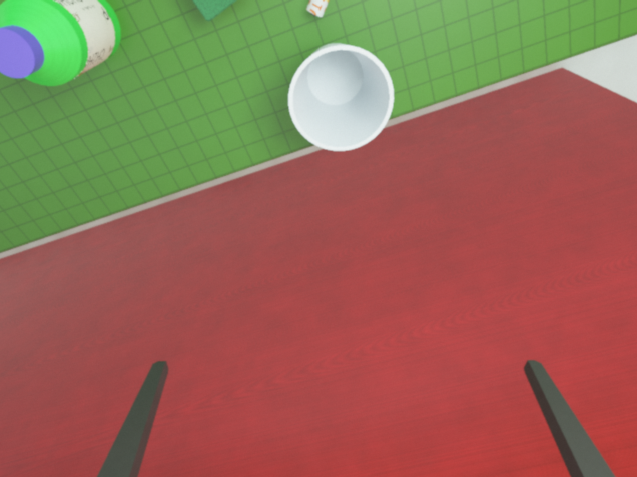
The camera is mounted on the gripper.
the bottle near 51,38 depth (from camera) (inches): 11.8
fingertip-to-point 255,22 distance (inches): 14.1
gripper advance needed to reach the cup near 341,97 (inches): 13.6
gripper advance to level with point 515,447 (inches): 6.4
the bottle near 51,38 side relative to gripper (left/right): left
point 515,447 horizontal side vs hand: right
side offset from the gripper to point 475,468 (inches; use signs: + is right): 6.2
